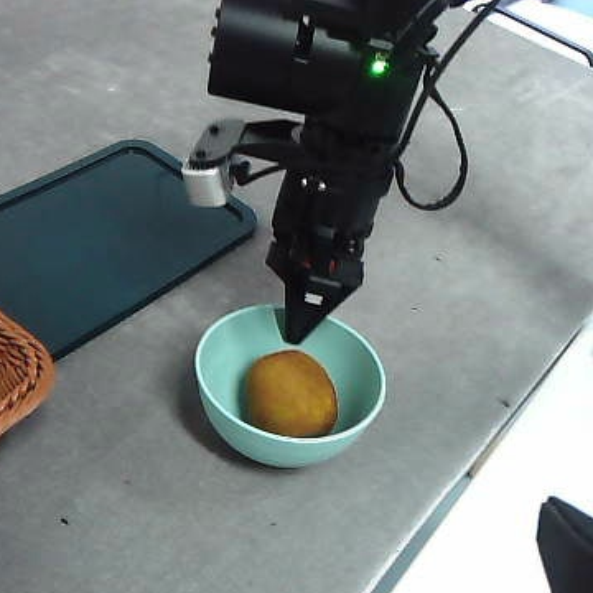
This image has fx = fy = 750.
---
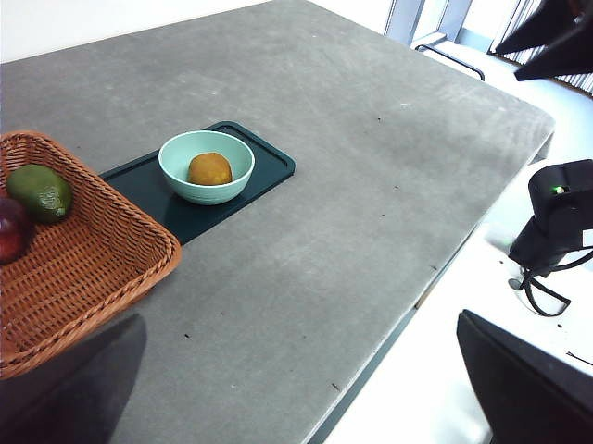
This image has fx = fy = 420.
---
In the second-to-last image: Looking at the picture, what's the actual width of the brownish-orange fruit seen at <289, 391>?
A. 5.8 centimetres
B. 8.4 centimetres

A

